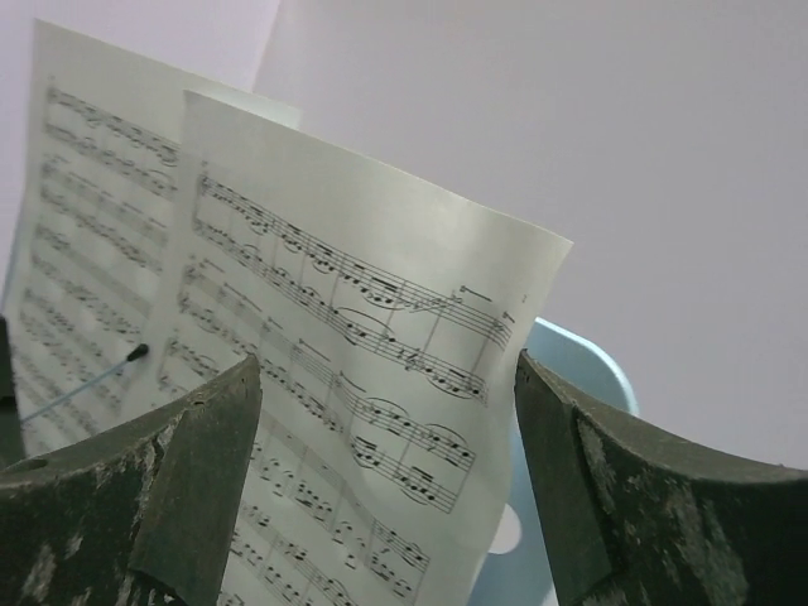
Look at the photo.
[request] Tell me the sideways offset of the page at (105, 129) relative to the end effector. Use inches. Tell me briefly.
[reply] About 6.6 in left, I think.
[request] Going 20 in along the direction the fingers point: short of the page at (105, 129) still? True or false?
[reply] false
